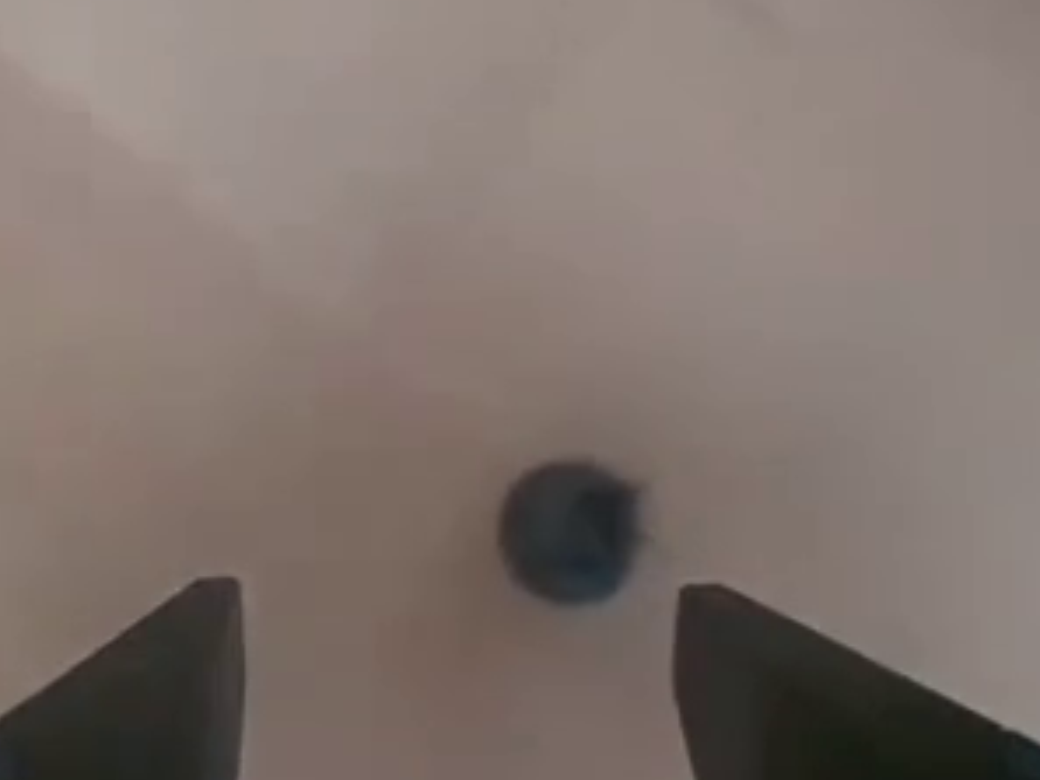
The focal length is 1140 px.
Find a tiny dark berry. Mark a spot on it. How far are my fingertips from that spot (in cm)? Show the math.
Where the fingertips would meet: at (476, 653), depth ≈ 10.9 cm
Tiny dark berry: at (572, 533), depth ≈ 12.2 cm
Ahead = object depth − fingertip depth = 12.2 − 10.9 = 1.3 cm
Right of the fingertips ≈ 1.2 cm
Down from the fingertips ≈ -1.1 cm
Straight-line distance = √(ahead² + right² + down²) = √(1.3² + 1.2² + (-1.1)²) = 2.1 cm
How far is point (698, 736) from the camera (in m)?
0.10
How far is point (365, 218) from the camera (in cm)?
12.1
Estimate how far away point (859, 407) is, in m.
0.12
